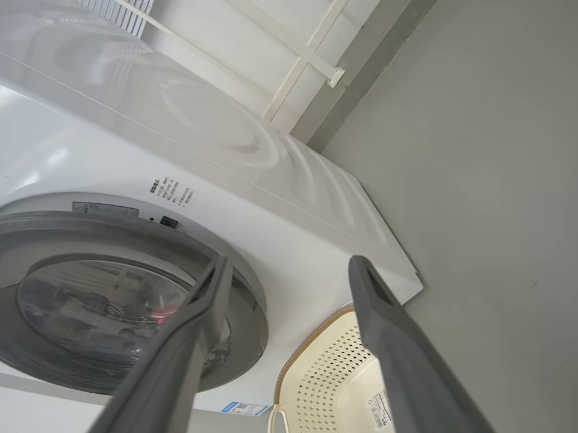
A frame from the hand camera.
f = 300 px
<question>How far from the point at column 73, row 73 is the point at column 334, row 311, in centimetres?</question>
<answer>52.9 centimetres.</answer>
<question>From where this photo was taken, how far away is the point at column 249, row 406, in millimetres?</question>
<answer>735 millimetres.</answer>
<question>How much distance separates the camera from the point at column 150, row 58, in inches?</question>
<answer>21.6 inches.</answer>
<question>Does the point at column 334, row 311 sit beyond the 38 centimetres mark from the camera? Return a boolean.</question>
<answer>True</answer>
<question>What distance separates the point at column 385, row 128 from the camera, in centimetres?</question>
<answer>86.1 centimetres.</answer>
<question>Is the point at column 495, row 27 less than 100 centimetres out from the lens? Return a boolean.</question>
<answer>True</answer>
